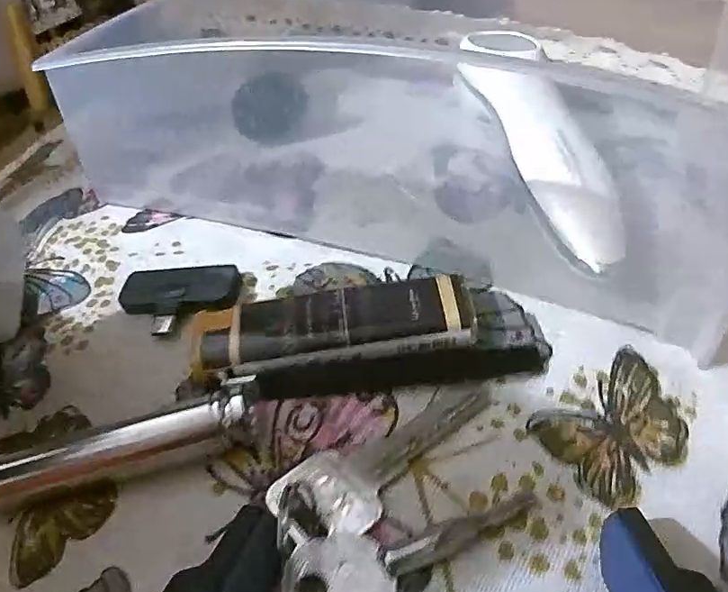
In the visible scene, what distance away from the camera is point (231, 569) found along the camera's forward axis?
8.5 cm

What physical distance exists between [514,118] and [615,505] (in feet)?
0.308

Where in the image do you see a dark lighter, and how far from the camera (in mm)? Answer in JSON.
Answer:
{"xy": [355, 314], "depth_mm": 151}

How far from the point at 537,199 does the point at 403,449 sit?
71 millimetres

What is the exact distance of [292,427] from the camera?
13.9 centimetres

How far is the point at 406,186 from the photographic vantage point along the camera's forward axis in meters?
0.154

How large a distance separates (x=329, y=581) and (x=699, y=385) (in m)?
0.111

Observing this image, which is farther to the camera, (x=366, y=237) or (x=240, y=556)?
(x=366, y=237)

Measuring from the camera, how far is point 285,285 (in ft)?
0.576

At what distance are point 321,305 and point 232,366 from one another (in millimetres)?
30

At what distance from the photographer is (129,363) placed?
0.534 ft

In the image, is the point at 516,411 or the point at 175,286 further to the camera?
the point at 175,286

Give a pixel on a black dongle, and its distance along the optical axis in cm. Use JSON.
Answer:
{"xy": [179, 292], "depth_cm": 17.5}

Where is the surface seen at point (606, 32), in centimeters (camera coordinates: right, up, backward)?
(11.2, 13.5, -23.4)

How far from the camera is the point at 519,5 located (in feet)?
0.804

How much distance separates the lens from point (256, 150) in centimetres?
17.0

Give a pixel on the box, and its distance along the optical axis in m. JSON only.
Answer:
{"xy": [723, 296], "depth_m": 0.123}

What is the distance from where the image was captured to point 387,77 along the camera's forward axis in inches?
5.15

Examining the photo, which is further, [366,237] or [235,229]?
[235,229]

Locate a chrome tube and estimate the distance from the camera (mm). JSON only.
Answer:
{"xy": [85, 459], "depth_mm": 128}

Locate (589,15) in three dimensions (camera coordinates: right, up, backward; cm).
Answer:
(10.3, 14.1, -23.0)
